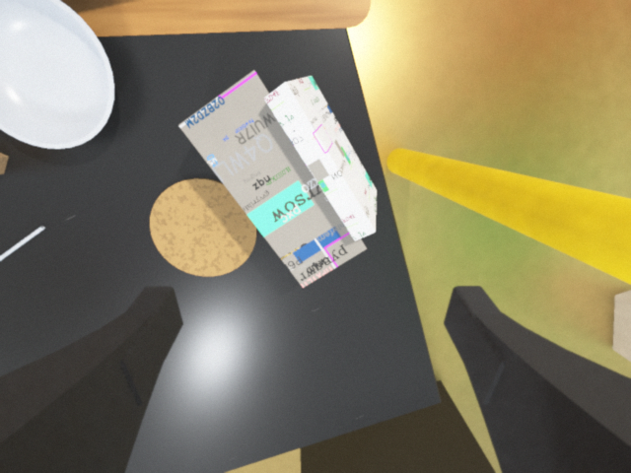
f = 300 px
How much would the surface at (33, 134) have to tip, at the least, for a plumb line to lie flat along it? 30°
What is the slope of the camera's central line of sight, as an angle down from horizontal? 69°
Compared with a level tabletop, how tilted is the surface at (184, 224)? 0°
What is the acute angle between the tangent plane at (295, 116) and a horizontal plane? 18°
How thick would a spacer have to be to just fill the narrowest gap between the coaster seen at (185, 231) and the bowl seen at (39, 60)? 59 mm
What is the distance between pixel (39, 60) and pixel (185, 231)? 153 mm
